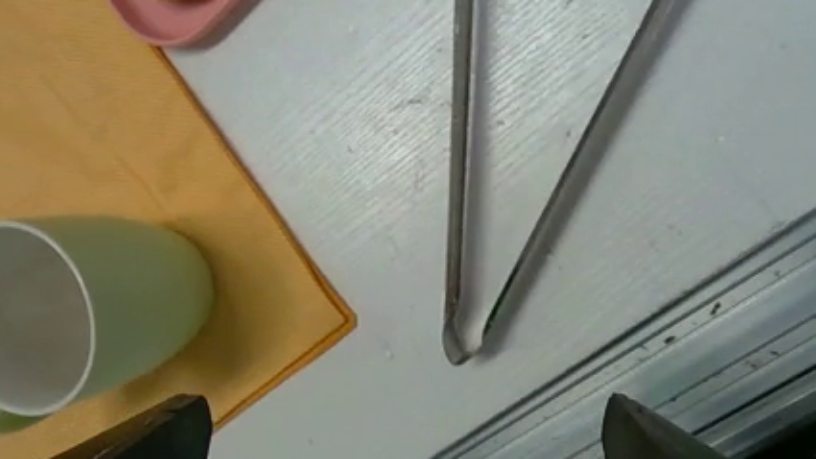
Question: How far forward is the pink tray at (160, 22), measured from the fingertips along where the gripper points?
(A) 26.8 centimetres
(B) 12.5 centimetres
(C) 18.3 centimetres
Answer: (A) 26.8 centimetres

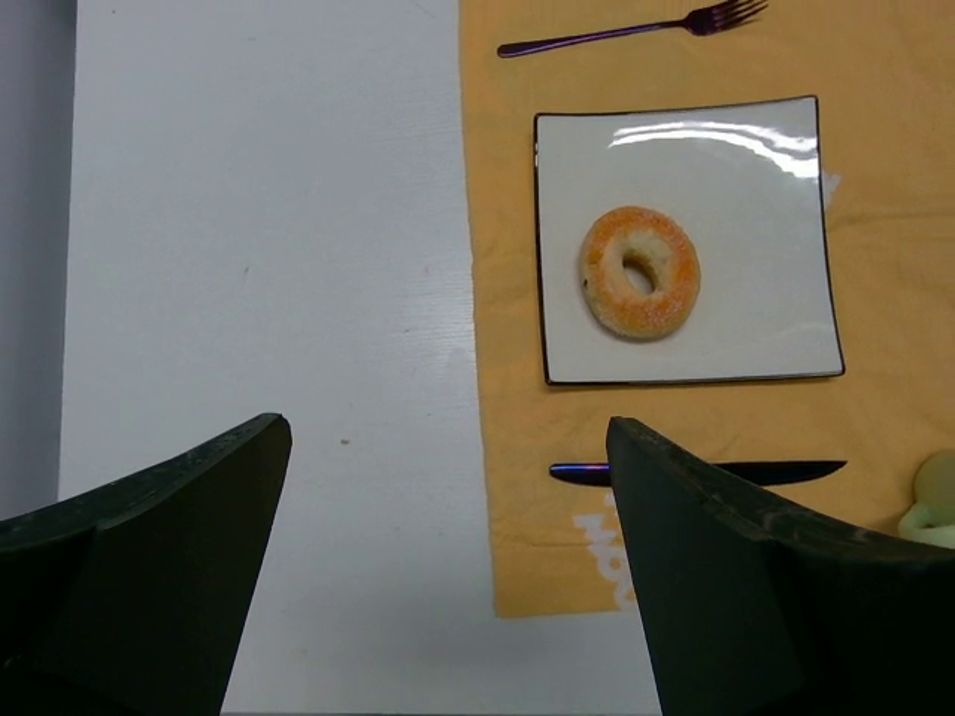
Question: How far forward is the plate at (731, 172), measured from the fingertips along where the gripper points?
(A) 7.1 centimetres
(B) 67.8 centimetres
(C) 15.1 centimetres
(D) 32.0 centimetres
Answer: (D) 32.0 centimetres

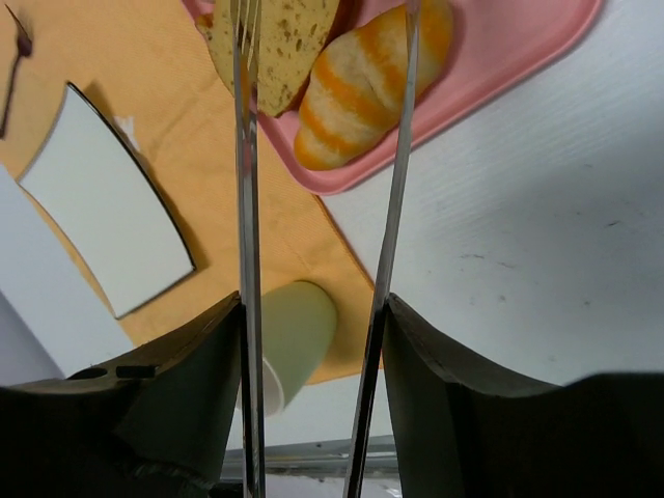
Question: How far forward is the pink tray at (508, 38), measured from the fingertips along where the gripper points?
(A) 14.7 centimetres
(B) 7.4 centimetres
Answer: (A) 14.7 centimetres

